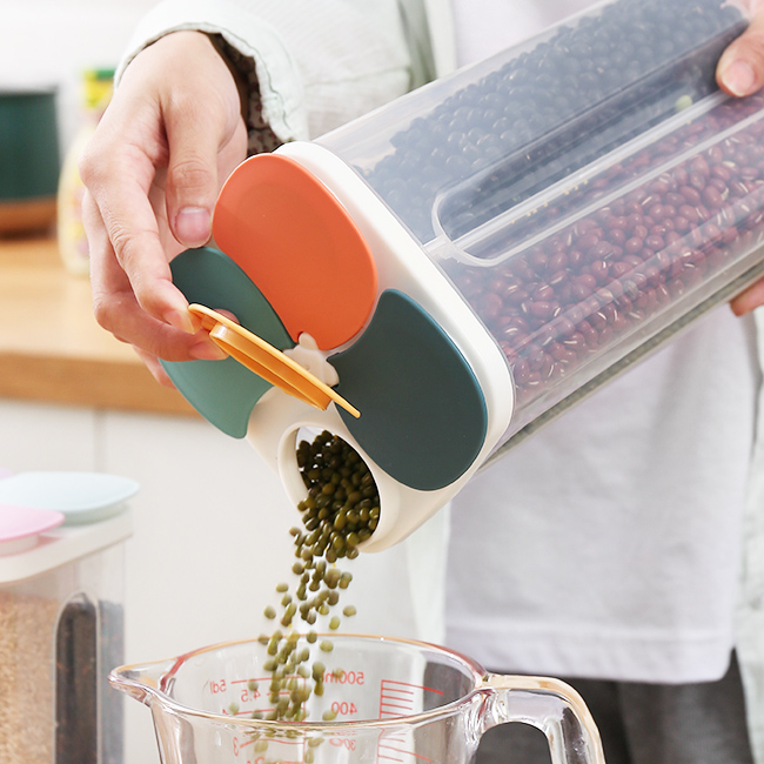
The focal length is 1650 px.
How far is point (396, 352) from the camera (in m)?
0.52
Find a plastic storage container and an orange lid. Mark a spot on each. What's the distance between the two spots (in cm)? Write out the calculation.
Plastic storage container: at (506, 241), depth ≈ 55.6 cm
Orange lid: at (297, 248), depth ≈ 52.6 cm
Gap across the image ≈ 6.7 cm
Depth gap = 55.6 - 52.6 = 3.0 cm
Distance = √(gap across the image² + depth gap²) = √(6.7² + 3.0²) = 7.3 cm
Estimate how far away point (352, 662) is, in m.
0.58
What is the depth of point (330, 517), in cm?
58.4
